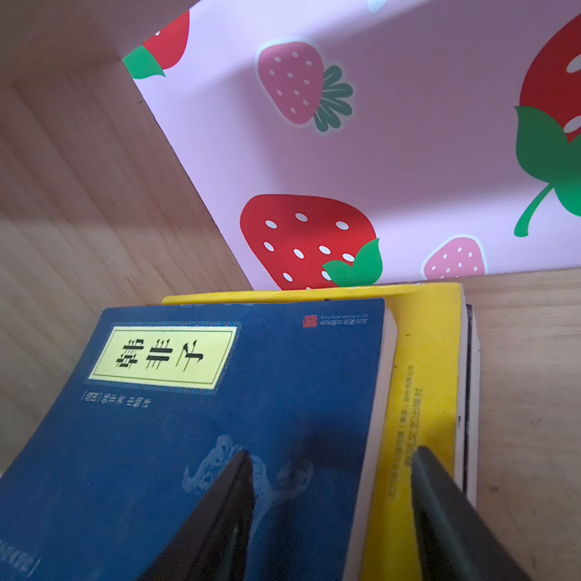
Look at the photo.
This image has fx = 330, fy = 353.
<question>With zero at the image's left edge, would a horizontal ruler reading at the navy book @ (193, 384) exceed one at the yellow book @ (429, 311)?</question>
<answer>No.</answer>
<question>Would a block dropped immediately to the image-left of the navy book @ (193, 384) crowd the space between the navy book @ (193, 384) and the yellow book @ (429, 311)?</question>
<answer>No.</answer>
